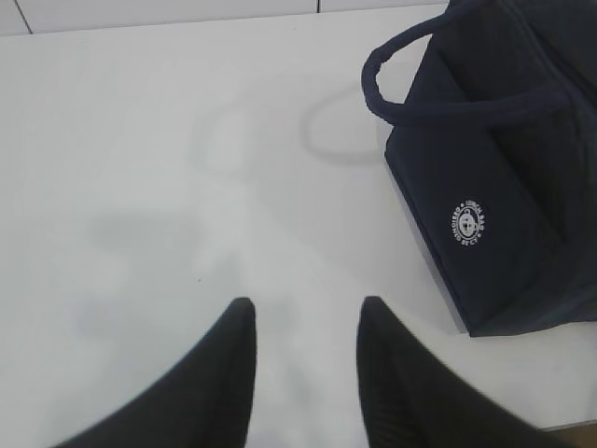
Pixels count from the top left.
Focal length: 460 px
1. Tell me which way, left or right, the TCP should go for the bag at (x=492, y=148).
Right.
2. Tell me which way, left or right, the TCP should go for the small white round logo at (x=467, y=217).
Right.
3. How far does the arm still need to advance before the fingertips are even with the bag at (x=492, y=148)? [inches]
8 inches.
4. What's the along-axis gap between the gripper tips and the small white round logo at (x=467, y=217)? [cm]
22 centimetres.
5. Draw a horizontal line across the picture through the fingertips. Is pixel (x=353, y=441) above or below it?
Below.
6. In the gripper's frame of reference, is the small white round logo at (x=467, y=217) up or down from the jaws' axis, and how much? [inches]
2 inches down.
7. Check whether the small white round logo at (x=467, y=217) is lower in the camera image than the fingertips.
No.
